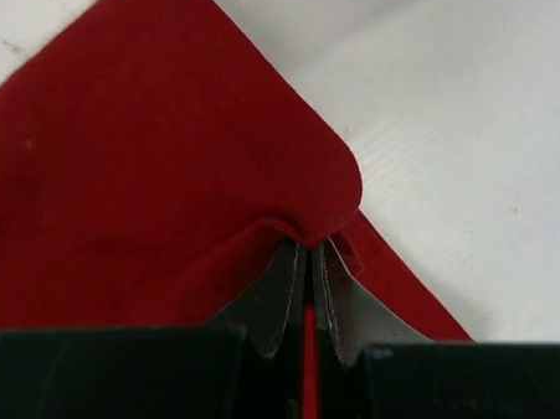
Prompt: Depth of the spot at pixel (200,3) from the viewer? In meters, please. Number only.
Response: 0.183

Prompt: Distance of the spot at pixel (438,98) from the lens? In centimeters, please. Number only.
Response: 21.9

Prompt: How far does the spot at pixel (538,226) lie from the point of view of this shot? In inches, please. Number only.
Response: 9.6

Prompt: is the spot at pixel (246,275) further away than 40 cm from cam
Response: no

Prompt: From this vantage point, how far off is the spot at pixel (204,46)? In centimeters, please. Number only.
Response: 18.4

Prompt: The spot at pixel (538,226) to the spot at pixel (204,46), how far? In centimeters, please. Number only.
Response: 18.7

